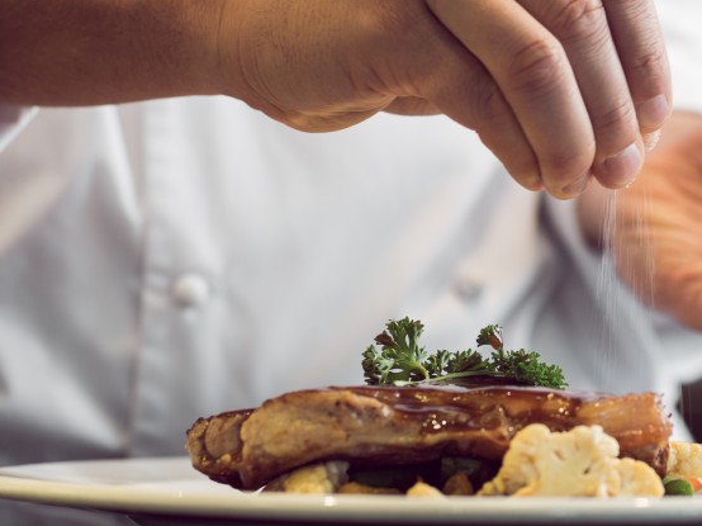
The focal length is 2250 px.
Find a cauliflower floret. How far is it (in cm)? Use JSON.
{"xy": [570, 467], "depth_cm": 60.8}
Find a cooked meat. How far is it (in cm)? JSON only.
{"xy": [411, 426], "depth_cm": 62.4}
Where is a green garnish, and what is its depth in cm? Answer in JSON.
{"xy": [447, 364], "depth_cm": 69.4}
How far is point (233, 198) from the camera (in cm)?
91.5
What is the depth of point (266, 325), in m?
0.915
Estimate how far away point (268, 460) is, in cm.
62.6
